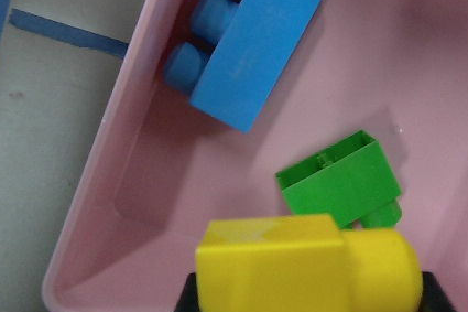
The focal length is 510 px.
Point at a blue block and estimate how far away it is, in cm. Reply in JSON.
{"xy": [257, 33], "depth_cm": 27.5}
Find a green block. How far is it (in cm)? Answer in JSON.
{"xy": [347, 182], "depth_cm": 29.6}
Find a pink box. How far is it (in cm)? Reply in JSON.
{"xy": [465, 36], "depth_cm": 33.0}
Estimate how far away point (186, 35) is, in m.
0.290
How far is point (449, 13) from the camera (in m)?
0.326
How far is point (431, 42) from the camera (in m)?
0.327
